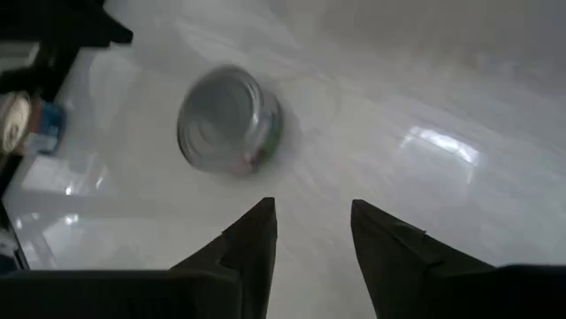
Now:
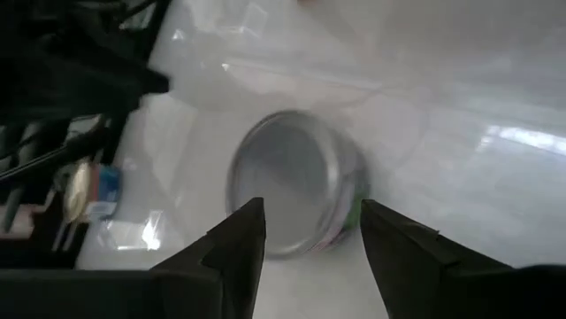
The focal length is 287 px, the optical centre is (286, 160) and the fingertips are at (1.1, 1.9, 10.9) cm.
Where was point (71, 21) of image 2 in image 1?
out of view
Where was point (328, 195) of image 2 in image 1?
[252, 130]
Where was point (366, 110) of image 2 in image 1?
[295, 87]
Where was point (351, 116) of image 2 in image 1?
[280, 87]
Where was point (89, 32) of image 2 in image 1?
out of view
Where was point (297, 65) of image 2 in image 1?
[242, 40]
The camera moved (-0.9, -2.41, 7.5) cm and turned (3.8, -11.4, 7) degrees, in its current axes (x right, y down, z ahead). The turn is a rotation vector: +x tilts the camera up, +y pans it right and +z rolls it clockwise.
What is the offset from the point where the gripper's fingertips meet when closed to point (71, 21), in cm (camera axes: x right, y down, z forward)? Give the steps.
In image 1: out of view, so can't triangulate
Depth ≈ 18.0 cm
Right of the camera ≈ -13.7 cm
Down from the camera ≈ -8.8 cm
Offset = (right, down, depth) - fingertips = (-13.7, -8.8, 18.0) - (1.1, 1.9, 10.9) = (-14.8, -10.7, 7.1) cm
If I closed now, would that point be between the fingertips? no
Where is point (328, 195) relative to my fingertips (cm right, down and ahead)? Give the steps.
In image 1: (252, 130)
Lens distortion: small
Without the rotation = (252, 130) rotated by (-3.8, 11.4, -7) degrees = (307, 150)
Parallax in y = 150 - 195 = -45 px
Pixels from centre = 150 - 160 = -10 px
Depth = (focal length * move down - pixels from centre * move ahead) / parallax = (287 * (-2.41) - (-10) * 7.5) / (-45) = (-691.67 - (-75)) / (-45) = -616.67 / (-45) = 13.7 cm
Right of the camera = (x - centre x) * depth / focal length = (328 - 286) * 13.7 / 287 = 2.0 cm
Down from the camera = (y - centre y) * depth / focal length = (195 - 160) * 13.7 / 287 = 1.7 cm
Offset = (right, down, depth) - fingertips = (2.0, 1.7, 13.7) - (1.1, 1.9, 10.9) = (0.9, -0.2, 2.8) cm
If I closed now, would that point be between the fingertips? no
